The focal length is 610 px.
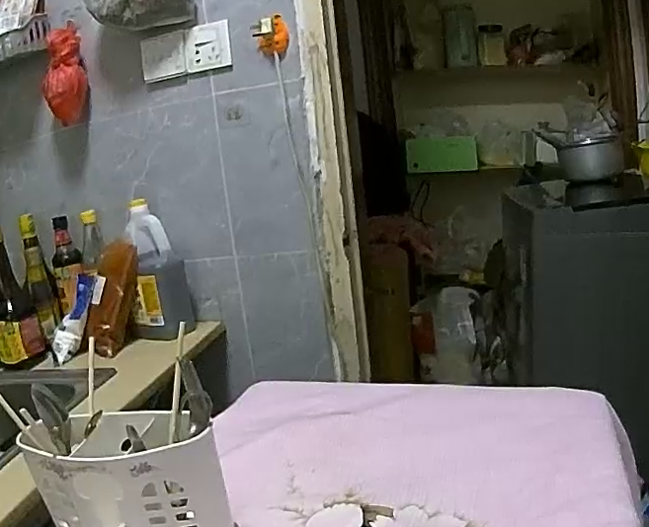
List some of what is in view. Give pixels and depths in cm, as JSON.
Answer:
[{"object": "white slotted utensil holder", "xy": [131, 489], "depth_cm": 43.5}]

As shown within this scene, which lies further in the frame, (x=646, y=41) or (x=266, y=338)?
(x=646, y=41)

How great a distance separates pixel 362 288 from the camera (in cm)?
112.1

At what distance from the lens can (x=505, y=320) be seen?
186.0 centimetres

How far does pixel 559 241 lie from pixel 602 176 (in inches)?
14.56

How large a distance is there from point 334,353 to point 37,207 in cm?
69.1

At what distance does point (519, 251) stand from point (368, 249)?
0.456 metres

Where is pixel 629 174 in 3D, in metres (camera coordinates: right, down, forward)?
(0.803, -0.269, 1.475)

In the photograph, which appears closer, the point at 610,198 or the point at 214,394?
the point at 214,394

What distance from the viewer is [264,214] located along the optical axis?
41.88 inches

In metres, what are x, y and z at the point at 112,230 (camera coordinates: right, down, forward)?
(-0.414, -0.076, 1.144)

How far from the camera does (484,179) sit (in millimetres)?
2192

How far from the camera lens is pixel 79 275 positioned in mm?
1106

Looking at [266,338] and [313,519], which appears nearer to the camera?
[313,519]

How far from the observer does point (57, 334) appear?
1.029 metres

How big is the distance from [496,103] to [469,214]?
1.467ft

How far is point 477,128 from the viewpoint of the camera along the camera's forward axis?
220.4cm

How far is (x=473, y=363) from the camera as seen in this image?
196.8 centimetres
